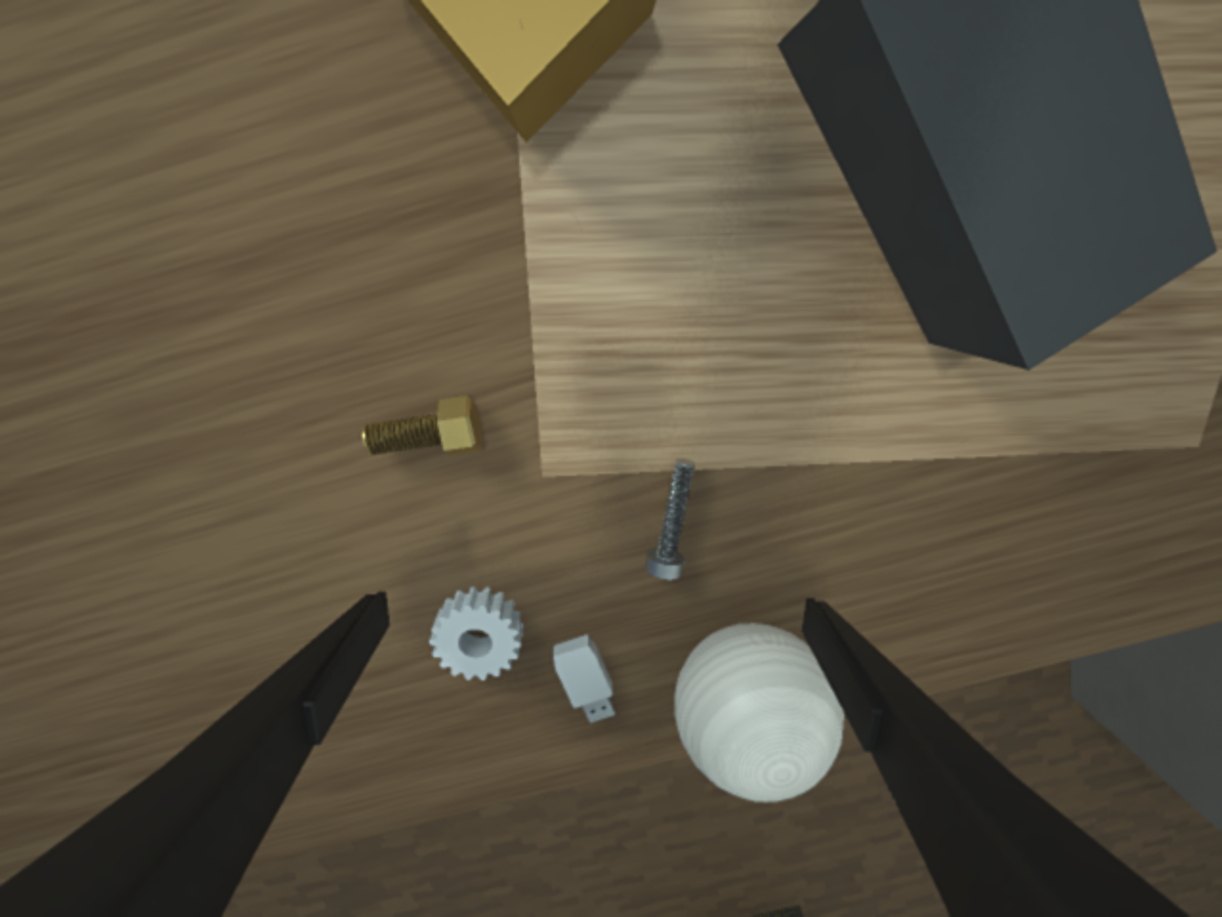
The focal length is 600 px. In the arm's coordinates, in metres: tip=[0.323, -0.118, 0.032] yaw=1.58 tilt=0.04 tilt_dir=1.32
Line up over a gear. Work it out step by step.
Gear: pixel (470, 646)
Where the gripper would land: (590, 477)
Error right in the picture ~ -0.049 m
Error up in the picture ~ -0.074 m
Picture right, in the arm's axes = (cos(yaw), sin(yaw)) = (cos(1.58), sin(1.58)) = (-0.009, 1.000)
Picture up, in the arm's axes = (-sin(yaw), cos(yaw)) = (-1.000, -0.009)
Move = error right * picture right + error up * picture up = -0.049 * (-0.009, 1.000) + (-0.074) * (-1.000, -0.009) = (0.074, -0.048) m
New position = tip + move = (0.323, -0.118) + (0.074, -0.048) = (0.397, -0.166) m
Distance to move = sqrt(0.074**2 + (-0.048)**2) = 0.088 m
Already lined up (within 0.02 m)? 0.088 >= 0.02, so no
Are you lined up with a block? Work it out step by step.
Block: pixel (1005, 161)
Where the gripper would land: (590, 477)
Error right in the picture ~ 0.106 m
Error up in the picture ~ 0.110 m
Picture right, in the arm's axes = (cos(yaw), sin(yaw)) = (cos(1.58), sin(1.58)) = (-0.009, 1.000)
Picture up, in the arm's axes = (-sin(yaw), cos(yaw)) = (-1.000, -0.009)
Move = error right * picture right + error up * picture up = 0.106 * (-0.009, 1.000) + 0.110 * (-1.000, -0.009) = (-0.111, 0.105) m
New position = tip + move = (0.323, -0.118) + (-0.111, 0.105) = (0.212, -0.013) m
Distance to move = sqrt((-0.111)**2 + 0.105**2) = 0.153 m
Lined up (within 0.02 m)? 0.153 >= 0.02, so no
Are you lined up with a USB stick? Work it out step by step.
USB stick: pixel (585, 677)
Where the gripper would land: (590, 477)
Error right in the picture ~ -0.001 m
Error up in the picture ~ -0.088 m
Picture right, in the arm's axes = (cos(yaw), sin(yaw)) = (cos(1.58), sin(1.58)) = (-0.009, 1.000)
Picture up, in the arm's axes = (-sin(yaw), cos(yaw)) = (-1.000, -0.009)
Move = error right * picture right + error up * picture up = -0.001 * (-0.009, 1.000) + (-0.088) * (-1.000, -0.009) = (0.088, 0.000) m
New position = tip + move = (0.323, -0.118) + (0.088, 0.000) = (0.411, -0.118) m
Distance to move = sqrt(0.088**2 + 0.000**2) = 0.088 m
Lined up (within 0.02 m)? 0.088 >= 0.02, so no
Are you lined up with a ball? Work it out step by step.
Ball: pixel (757, 713)
Where the gripper would land: (590, 477)
Error right in the picture ~ 0.058 m
Error up in the picture ~ -0.066 m
Picture right, in the arm's axes = (cos(yaw), sin(yaw)) = (cos(1.58), sin(1.58)) = (-0.009, 1.000)
Picture up, in the arm's axes = (-sin(yaw), cos(yaw)) = (-1.000, -0.009)
Move = error right * picture right + error up * picture up = 0.058 * (-0.009, 1.000) + (-0.066) * (-1.000, -0.009) = (0.065, 0.059) m
New position = tip + move = (0.323, -0.118) + (0.065, 0.059) = (0.388, -0.059) m
Distance to move = sqrt(0.065**2 + 0.059**2) = 0.088 m
Lined up (within 0.02 m)? 0.088 >= 0.02, so no
